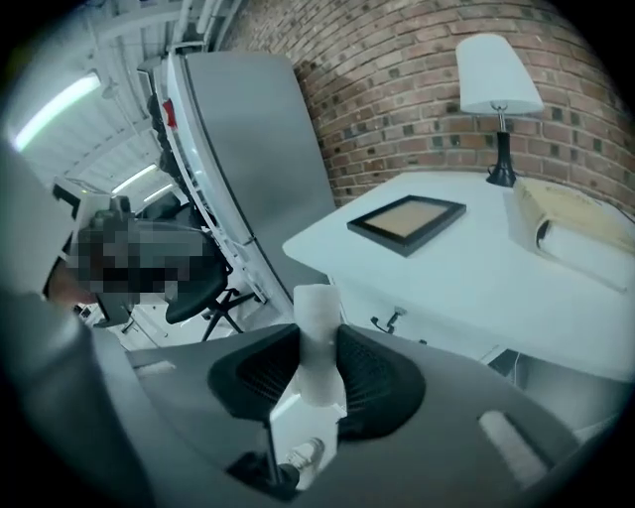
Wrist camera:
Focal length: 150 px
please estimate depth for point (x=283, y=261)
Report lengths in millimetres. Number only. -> 679
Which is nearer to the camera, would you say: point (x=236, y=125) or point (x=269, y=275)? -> point (x=236, y=125)
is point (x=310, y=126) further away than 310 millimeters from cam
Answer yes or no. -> Yes
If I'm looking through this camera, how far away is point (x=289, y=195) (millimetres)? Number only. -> 627
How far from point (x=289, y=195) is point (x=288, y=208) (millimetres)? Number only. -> 57
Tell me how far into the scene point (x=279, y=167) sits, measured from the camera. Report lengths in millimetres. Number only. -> 563
